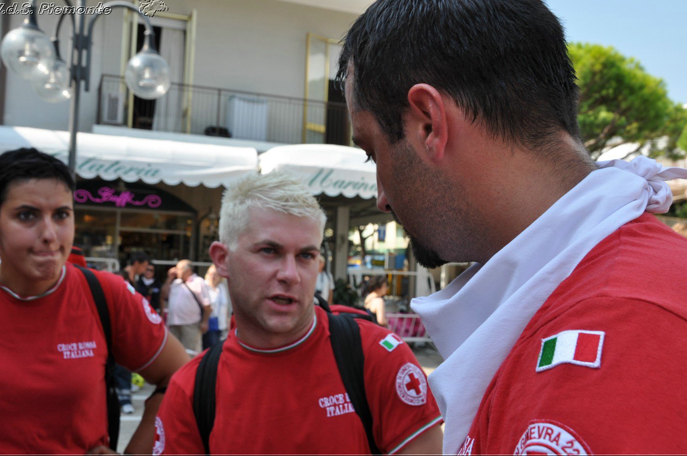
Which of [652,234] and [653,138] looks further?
[653,138]

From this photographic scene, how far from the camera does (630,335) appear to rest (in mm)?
601

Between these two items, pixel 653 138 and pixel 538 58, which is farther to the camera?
pixel 653 138

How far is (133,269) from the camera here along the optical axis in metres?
8.48

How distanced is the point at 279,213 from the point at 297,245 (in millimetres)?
154

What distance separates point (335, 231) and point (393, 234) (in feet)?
4.57

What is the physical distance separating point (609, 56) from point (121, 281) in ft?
67.1

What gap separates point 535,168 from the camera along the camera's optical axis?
91 cm

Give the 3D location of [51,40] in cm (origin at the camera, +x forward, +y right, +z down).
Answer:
(488, -249, -160)

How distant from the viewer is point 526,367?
678mm

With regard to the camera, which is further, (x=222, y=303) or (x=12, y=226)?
(x=222, y=303)

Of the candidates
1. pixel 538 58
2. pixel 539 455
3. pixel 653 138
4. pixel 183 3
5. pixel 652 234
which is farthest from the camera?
pixel 653 138

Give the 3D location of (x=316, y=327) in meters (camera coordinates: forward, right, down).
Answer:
(2.27, -0.11, 0.40)

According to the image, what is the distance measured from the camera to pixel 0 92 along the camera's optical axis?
34.9 ft

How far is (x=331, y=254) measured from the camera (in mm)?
13676

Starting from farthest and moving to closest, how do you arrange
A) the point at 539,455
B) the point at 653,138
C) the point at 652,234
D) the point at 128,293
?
the point at 653,138
the point at 128,293
the point at 652,234
the point at 539,455

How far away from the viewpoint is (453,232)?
3.22 feet

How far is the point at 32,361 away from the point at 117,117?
33.8 feet

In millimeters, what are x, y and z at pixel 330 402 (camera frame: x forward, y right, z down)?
(2042, -46, 623)

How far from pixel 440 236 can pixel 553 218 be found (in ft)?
0.78

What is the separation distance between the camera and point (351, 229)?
13.9 metres

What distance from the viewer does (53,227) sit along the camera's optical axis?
7.98 feet

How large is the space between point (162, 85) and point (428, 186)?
4099 mm
